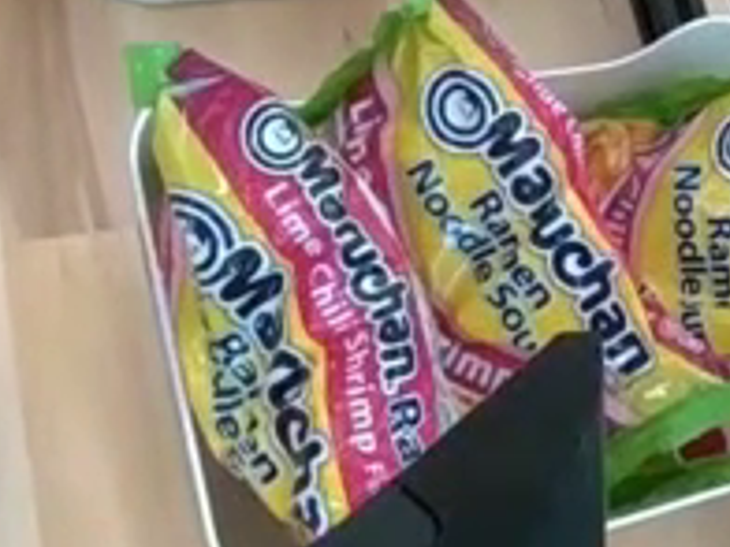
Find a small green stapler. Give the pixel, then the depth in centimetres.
This photo doesn't show any small green stapler.
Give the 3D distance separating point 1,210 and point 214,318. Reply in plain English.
The segment joining point 1,210 and point 214,318 has a length of 13.8 cm.
